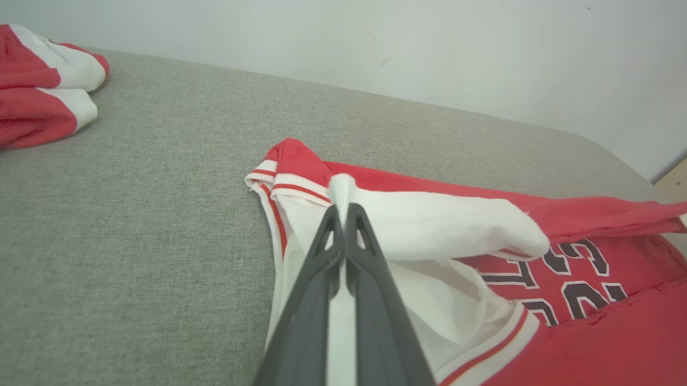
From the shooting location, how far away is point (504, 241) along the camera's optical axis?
14.9cm

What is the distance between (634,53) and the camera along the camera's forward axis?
629mm

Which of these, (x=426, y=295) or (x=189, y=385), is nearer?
(x=189, y=385)

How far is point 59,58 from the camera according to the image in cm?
21.1

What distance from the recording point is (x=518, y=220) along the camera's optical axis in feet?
0.50

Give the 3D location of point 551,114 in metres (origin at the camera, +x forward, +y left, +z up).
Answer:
(0.698, -0.518, 0.196)

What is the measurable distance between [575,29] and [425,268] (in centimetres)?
69.5

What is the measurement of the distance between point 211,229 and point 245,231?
1.9cm

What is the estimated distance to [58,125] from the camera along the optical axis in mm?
172

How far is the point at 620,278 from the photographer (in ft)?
0.74

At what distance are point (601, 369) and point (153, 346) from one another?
238mm

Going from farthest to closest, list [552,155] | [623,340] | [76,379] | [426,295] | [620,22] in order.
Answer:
[620,22] → [552,155] → [623,340] → [426,295] → [76,379]

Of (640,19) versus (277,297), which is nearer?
(277,297)

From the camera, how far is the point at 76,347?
0.11m

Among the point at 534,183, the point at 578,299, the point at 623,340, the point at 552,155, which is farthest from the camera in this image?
the point at 552,155

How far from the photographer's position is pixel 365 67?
1.736ft

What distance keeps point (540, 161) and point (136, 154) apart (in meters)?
0.44

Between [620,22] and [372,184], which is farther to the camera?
[620,22]

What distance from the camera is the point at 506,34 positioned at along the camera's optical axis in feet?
1.79

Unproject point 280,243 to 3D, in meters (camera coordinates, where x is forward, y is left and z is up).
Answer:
(0.161, 0.036, -0.029)

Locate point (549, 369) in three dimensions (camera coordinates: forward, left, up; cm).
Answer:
(14.4, -11.2, -9.6)

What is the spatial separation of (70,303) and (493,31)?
682 millimetres

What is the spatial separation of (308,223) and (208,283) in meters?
0.06
